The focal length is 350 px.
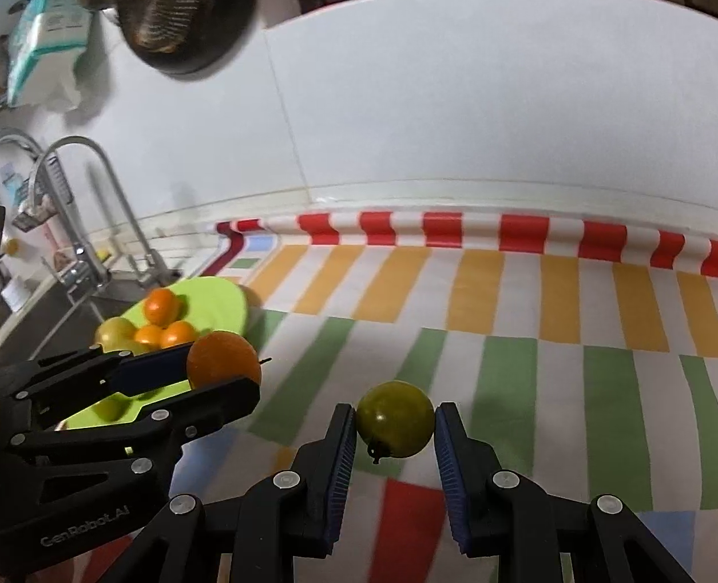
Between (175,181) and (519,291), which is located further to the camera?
(175,181)

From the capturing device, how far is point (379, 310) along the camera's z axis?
0.28 m

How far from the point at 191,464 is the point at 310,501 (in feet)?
0.58

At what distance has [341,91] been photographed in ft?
0.97

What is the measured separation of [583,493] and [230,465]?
206mm

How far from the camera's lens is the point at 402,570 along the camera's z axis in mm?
125

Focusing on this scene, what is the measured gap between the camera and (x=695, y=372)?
0.15m

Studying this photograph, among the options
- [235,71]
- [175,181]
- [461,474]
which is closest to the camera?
[461,474]

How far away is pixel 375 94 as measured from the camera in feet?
0.94

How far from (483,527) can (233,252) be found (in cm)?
44.4

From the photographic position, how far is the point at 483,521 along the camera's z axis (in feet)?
0.21

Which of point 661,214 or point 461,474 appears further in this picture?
point 661,214

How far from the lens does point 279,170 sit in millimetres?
380

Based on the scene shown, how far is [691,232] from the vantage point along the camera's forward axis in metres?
0.21

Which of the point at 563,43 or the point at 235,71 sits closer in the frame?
the point at 563,43

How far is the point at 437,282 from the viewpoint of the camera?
29.1 centimetres

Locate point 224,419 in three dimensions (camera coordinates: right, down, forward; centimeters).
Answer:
(-5.6, 5.1, 13.1)

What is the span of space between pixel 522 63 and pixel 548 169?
0.10m

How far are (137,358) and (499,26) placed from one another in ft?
1.08

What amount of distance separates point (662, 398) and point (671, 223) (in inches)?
6.93

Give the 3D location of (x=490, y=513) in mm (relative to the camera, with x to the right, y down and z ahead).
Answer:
(29, 51, 65)

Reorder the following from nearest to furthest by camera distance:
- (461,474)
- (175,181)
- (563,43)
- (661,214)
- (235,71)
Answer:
(461,474) → (563,43) → (661,214) → (235,71) → (175,181)

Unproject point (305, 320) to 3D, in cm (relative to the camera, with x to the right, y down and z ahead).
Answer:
(-4.5, 2.3, 29.2)
